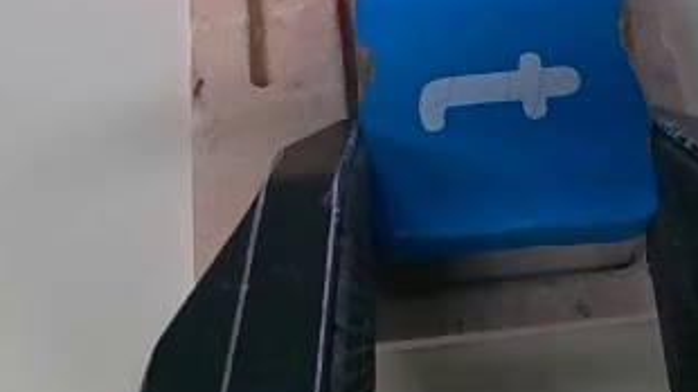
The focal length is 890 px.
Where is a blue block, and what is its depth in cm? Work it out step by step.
Position in the image: (503, 113)
Edge pixels: (361, 123), (643, 94)
Size in pixels = sqrt((643 - 361)**2 + (123 - 94)**2) = 283 px
Real size ~ 3.0 cm
Distance = focal length * real size / size in pixels = 890 * 3.0 / 283 = 9.4 cm
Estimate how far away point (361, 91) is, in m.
0.095
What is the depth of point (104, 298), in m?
0.103
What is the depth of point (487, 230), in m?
0.087
